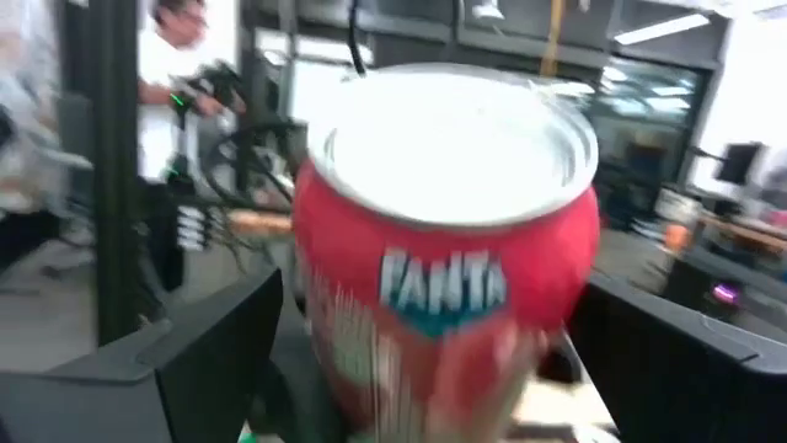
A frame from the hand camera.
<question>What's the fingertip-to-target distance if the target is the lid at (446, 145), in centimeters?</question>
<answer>4.0</answer>
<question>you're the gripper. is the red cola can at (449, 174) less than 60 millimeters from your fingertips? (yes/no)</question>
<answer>Yes.</answer>
